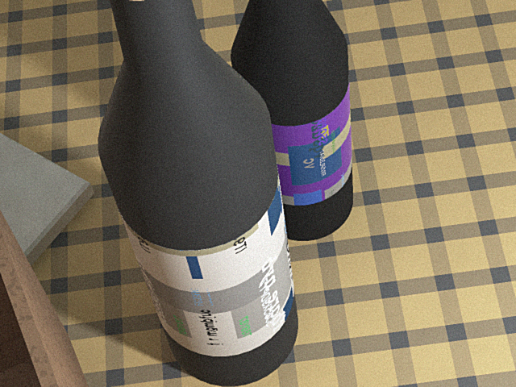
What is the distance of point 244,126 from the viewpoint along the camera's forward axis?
0.45 metres

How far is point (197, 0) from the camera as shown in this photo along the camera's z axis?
0.77 m

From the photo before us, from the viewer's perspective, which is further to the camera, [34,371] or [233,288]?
[34,371]

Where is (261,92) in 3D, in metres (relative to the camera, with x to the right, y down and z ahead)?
(0.002, -0.050, 0.537)

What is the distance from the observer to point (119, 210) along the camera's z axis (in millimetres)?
486

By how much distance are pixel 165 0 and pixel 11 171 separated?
0.33 meters

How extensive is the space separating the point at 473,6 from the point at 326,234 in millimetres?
207

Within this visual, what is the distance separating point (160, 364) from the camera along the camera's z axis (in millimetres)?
613

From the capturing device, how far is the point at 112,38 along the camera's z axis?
29.69 inches

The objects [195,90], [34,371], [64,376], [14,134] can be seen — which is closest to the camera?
[195,90]

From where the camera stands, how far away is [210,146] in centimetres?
43.5

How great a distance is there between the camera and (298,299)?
62.8 cm

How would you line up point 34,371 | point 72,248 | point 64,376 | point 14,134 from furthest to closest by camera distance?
1. point 14,134
2. point 72,248
3. point 34,371
4. point 64,376

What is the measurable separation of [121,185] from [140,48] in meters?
0.07

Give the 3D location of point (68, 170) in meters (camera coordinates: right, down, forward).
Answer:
(-0.122, -0.015, 0.695)

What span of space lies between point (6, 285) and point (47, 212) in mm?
210

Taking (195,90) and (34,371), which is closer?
(195,90)

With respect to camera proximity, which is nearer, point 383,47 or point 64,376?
point 64,376

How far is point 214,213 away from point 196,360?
0.15 meters

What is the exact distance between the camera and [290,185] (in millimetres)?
600

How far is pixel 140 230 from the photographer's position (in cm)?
47.8

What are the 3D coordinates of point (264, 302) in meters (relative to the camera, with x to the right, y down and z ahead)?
(0.003, 0.054, 0.539)

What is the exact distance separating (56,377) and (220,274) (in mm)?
97
